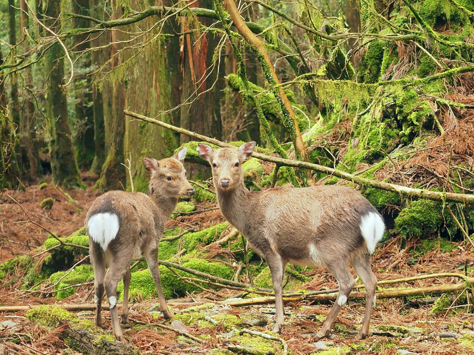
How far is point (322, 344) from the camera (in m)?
5.699
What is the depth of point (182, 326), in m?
6.180
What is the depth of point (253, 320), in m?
6.449
